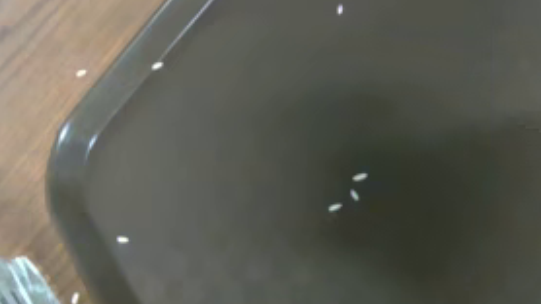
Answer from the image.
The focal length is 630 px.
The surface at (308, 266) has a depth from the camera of thirty centimetres.
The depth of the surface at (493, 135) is twenty-six centimetres.
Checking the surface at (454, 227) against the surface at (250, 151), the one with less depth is the surface at (454, 227).
